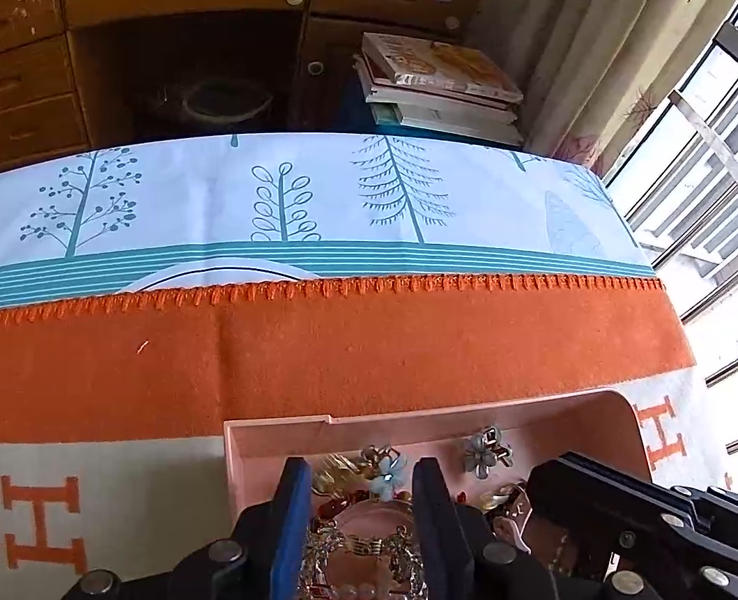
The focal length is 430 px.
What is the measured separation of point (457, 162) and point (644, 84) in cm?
36.0

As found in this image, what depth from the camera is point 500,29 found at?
73.0cm

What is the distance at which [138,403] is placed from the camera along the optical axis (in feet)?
0.554

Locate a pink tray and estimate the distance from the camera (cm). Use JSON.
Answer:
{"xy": [630, 421], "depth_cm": 16.8}

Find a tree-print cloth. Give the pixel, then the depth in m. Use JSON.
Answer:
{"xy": [254, 205], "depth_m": 0.246}

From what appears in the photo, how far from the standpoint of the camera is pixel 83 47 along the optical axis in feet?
2.167

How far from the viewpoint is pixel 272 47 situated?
85.1cm

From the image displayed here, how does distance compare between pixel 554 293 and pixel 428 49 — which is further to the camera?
pixel 428 49

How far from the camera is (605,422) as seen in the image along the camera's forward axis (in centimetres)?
18.0

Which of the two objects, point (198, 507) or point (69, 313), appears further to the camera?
point (69, 313)

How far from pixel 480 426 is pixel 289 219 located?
0.510 feet

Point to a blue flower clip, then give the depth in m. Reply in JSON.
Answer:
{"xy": [389, 474], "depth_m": 0.162}

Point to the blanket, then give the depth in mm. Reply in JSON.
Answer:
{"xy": [219, 373], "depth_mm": 185}

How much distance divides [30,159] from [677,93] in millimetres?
1403

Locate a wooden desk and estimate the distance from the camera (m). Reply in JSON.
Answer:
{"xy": [114, 31], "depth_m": 0.749}

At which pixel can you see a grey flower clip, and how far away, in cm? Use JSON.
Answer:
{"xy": [487, 449], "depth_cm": 17.6}

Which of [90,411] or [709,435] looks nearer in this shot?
[90,411]

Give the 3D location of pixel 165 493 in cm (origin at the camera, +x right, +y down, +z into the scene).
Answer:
(-8.5, 7.8, 15.1)

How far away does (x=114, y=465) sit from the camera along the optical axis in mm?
151

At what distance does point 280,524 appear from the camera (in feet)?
0.273

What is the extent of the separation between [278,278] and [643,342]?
0.247 m

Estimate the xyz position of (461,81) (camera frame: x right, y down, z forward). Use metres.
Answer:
(0.150, -0.360, 0.622)

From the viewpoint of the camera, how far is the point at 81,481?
14.3 centimetres
